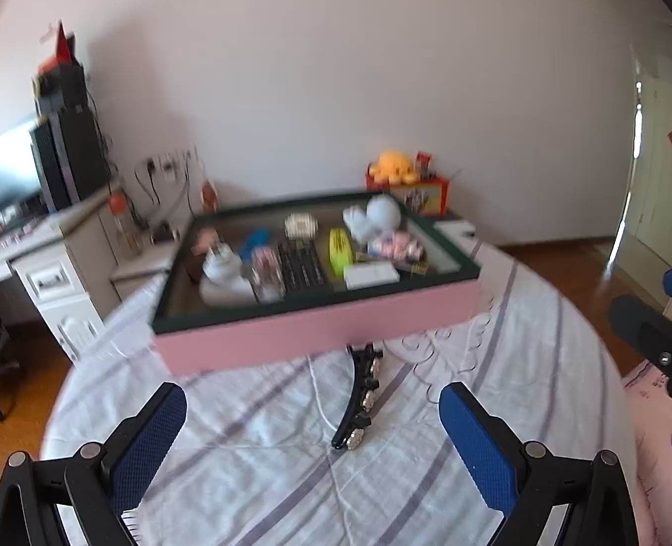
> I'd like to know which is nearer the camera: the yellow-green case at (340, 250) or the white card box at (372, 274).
The white card box
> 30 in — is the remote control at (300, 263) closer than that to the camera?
Yes
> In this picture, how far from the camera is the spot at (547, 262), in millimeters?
About 1789 mm
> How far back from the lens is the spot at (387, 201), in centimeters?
About 37 cm
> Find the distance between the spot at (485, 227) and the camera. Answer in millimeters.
About 1687 mm
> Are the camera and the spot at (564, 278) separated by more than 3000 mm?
No
